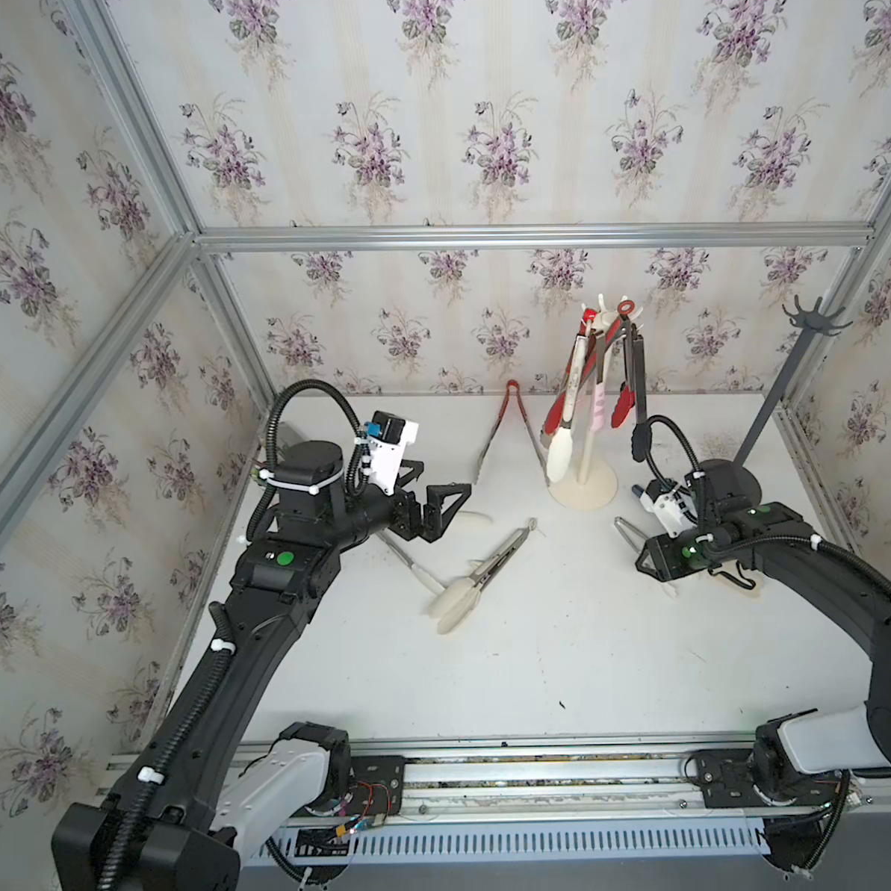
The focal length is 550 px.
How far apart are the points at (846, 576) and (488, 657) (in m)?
0.536
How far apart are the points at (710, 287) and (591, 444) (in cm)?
41.7
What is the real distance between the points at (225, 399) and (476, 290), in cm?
55.3
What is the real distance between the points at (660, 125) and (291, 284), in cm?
71.6
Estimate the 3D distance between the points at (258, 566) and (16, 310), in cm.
45.5
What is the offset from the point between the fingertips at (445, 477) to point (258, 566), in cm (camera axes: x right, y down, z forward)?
-15.1, 7.3, -21.1
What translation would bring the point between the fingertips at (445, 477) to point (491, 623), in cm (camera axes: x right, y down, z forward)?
5.4, 25.2, 17.2
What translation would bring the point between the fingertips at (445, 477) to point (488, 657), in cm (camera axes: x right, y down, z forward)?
5.1, 29.2, 13.2
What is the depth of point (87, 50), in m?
0.728
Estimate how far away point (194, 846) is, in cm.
37.4
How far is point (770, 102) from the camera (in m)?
0.850
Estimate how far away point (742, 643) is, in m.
0.885
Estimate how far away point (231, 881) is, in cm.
42.9
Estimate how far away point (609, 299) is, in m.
1.113
